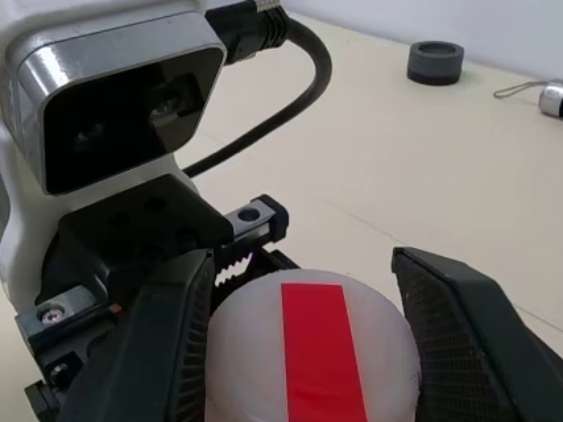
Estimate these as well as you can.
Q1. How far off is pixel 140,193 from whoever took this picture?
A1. Roughly 14.8 cm.

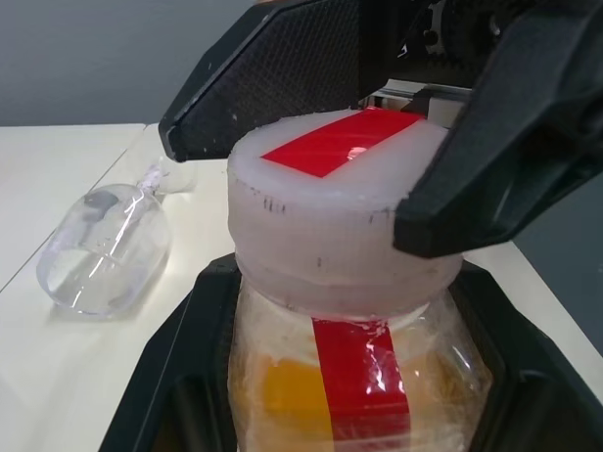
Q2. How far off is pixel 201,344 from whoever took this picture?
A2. Roughly 6.1 cm.

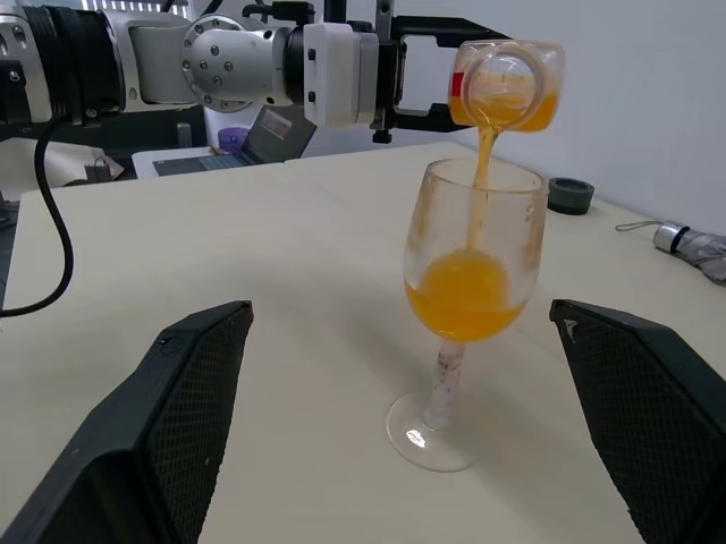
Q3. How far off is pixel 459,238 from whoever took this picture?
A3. Roughly 20.5 cm.

